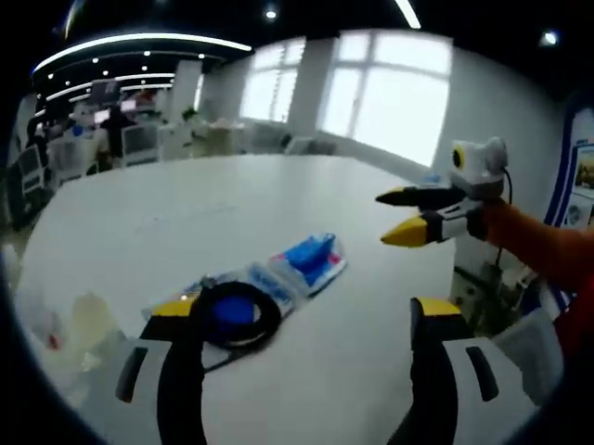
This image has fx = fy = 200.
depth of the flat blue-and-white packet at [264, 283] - 29.2 centimeters
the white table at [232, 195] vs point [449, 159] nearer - the white table at [232, 195]
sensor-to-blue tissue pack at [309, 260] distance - 33.9 centimeters
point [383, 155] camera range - 221.0 centimeters
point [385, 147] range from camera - 218.1 centimeters
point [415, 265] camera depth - 43.4 centimeters
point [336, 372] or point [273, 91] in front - point [336, 372]
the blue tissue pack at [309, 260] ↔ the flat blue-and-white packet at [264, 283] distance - 8.9 centimeters
